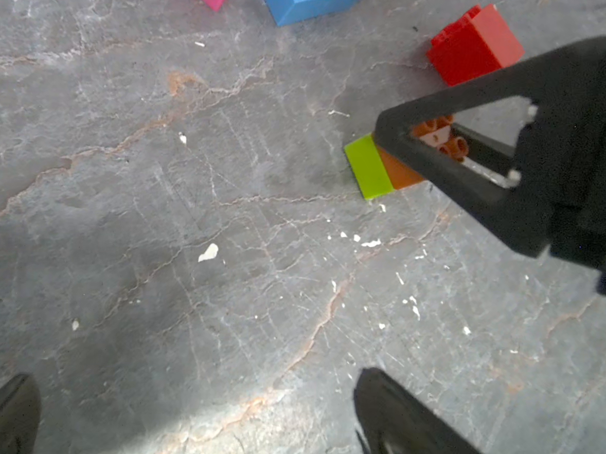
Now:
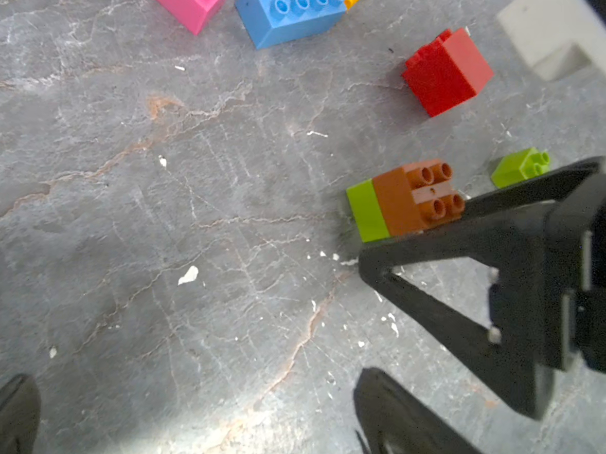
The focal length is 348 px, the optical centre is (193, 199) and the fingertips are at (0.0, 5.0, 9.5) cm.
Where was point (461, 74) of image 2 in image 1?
[490, 52]
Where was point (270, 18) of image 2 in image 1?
out of view
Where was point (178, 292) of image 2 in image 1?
[198, 269]
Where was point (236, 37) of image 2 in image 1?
[256, 13]
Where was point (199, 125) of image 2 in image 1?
[219, 102]
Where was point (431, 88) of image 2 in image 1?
[457, 67]
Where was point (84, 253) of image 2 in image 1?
[105, 228]
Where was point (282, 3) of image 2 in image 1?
out of view
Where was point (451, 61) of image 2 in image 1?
[480, 39]
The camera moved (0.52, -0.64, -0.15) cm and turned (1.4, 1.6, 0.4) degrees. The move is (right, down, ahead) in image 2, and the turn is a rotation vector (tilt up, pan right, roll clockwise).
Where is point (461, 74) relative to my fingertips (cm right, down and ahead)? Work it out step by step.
In image 1: (490, 52)
Lens distortion: small
Corrected for the turn = (490, 52) rotated by (-1.4, -1.6, -0.4) degrees = (470, 63)
Disparity in y = 63 - 74 = -11 px
Pixels from centre = 63 - 199 = -136 px
Depth = (focal length * move down - pixels from centre * move ahead) / disparity = (348 * (-0.64) - (-136) * (-0.15)) / (-11) = (-222.72 - 20.4) / (-11) = -243.12 / (-11) = 22.1 cm
Right of the camera ≈ 17.0 cm
Down from the camera ≈ -7.5 cm
Offset = (right, down, depth) - fingertips = (17.0, -7.5, 22.1) - (0.0, 5.0, 9.5) = (17.0, -12.5, 12.6) cm
If I closed now, would that point be between the fingertips? no
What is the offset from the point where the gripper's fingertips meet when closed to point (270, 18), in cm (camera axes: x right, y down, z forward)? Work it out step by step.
In image 1: out of view, so can't triangulate
Depth by eye ≈ 19.7 cm
Right of the camera ≈ 4.4 cm
Down from the camera ≈ -9.6 cm
Offset = (right, down, depth) - fingertips = (4.4, -9.6, 19.7) - (0.0, 5.0, 9.5) = (4.4, -14.6, 10.2) cm
If I closed now, would that point be between the fingertips? no
